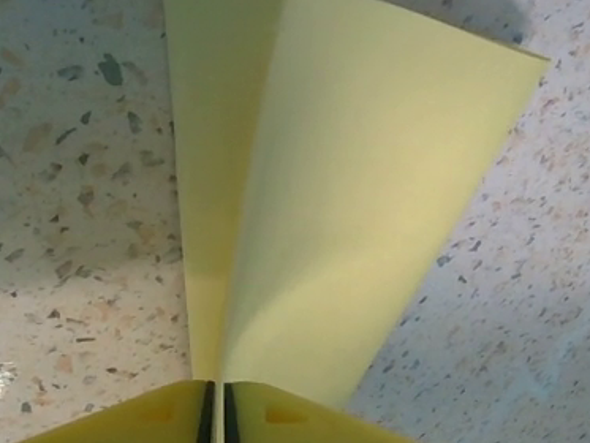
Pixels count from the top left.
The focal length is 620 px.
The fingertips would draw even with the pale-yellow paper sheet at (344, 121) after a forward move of 1.4 inches.
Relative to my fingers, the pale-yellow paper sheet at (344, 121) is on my right.
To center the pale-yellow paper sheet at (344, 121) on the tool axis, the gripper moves 0.9 inches right and 1.3 inches up.
